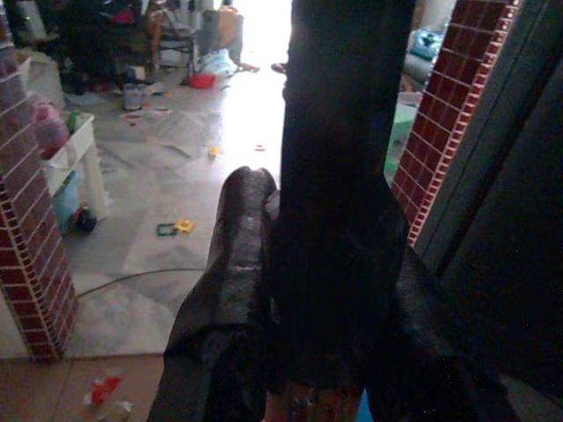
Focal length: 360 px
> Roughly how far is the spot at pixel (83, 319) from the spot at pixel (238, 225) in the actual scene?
113.1 centimetres
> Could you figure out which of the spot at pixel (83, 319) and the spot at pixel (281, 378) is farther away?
The spot at pixel (83, 319)
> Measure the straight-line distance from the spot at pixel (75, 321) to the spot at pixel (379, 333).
114.2 centimetres
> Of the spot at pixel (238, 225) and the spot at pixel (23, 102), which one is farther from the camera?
The spot at pixel (23, 102)
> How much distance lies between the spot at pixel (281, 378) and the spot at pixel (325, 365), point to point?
1.1 centimetres
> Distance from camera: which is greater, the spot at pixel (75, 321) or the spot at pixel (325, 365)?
The spot at pixel (75, 321)
